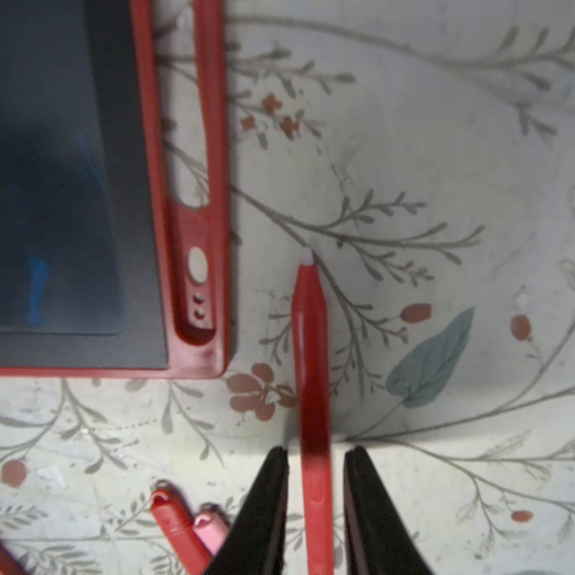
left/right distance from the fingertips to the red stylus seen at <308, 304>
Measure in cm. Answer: Left: 0.4 centimeters.
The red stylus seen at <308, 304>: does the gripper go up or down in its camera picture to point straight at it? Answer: Up.
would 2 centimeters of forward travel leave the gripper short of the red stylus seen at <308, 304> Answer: No.
